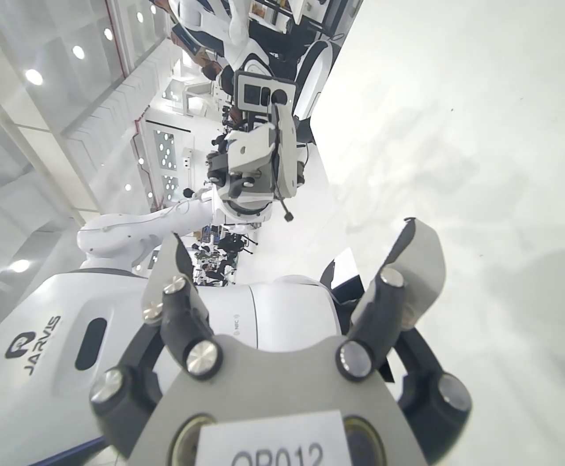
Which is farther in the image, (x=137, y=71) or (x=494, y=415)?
(x=137, y=71)

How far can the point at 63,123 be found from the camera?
3323 millimetres

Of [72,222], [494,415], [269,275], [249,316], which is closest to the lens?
[494,415]

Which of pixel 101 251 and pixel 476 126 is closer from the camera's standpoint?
pixel 476 126

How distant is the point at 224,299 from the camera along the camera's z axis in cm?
44.0

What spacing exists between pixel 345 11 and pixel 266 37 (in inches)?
28.78

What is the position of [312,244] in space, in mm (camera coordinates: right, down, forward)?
(253, 205, 1911)

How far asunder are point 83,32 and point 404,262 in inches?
227.16

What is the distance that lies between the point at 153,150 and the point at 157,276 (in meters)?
6.215

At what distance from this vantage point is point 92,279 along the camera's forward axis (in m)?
0.361

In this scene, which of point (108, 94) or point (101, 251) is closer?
point (101, 251)

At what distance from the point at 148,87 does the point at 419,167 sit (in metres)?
6.205

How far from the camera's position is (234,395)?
51 millimetres

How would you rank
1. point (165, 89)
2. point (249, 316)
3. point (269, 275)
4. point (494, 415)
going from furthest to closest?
point (165, 89) → point (269, 275) → point (249, 316) → point (494, 415)

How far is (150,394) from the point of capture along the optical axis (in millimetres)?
62

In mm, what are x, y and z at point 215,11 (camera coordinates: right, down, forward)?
(-424, -1246, 1158)

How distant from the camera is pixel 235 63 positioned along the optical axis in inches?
54.70

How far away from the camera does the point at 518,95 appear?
5.95 inches

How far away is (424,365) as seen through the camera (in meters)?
0.069

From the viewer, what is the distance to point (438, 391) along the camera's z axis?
0.195 feet

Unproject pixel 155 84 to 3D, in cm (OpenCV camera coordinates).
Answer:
(-312.5, -328.6, 464.8)

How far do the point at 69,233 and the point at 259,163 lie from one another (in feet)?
18.549

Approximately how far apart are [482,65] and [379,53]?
175mm
